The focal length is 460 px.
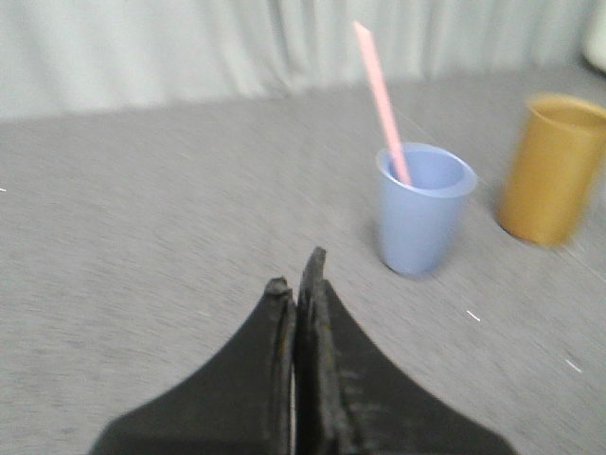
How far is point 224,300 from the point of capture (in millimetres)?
413

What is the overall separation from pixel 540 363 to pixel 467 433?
0.368 meters

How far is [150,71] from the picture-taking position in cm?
70.0

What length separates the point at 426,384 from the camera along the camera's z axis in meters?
0.354

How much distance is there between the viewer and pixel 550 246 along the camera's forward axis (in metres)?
0.492

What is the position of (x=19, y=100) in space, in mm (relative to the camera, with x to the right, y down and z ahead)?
(-402, -149, 662)

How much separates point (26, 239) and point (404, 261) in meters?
0.375

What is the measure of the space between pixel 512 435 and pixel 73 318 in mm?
350

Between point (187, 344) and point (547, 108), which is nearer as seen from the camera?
point (187, 344)

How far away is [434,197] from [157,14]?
49.1 centimetres

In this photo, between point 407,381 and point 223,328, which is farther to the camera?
point 223,328

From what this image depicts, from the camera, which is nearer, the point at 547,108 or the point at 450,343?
the point at 450,343

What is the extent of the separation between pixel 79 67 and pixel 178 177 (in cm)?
24.9

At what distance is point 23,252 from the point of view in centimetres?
45.4

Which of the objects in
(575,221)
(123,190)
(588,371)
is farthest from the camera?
(123,190)

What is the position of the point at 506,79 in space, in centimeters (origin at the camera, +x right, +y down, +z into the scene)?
(38.2, -24.0, 88.4)

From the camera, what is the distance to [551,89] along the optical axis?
851mm

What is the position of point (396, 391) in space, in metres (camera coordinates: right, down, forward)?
(0.014, 0.028, 0.071)

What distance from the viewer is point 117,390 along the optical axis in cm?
34.0

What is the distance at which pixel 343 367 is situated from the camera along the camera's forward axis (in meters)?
0.077

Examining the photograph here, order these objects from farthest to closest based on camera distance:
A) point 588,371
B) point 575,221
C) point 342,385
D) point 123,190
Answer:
point 123,190, point 575,221, point 588,371, point 342,385

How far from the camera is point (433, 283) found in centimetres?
44.1

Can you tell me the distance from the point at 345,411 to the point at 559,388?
14.34 inches
